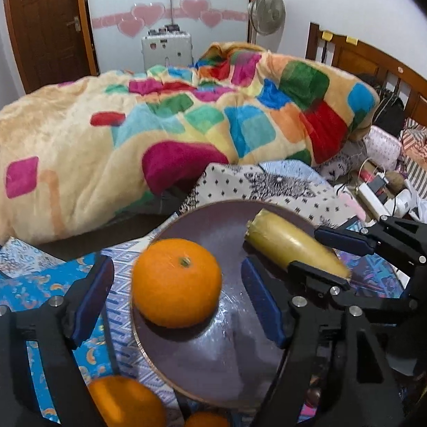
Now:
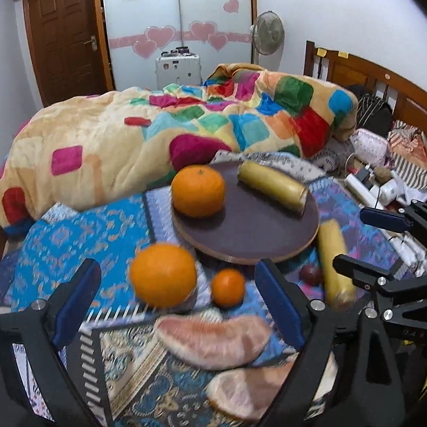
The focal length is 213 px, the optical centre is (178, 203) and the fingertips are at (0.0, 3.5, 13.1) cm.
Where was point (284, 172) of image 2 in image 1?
[308, 224]
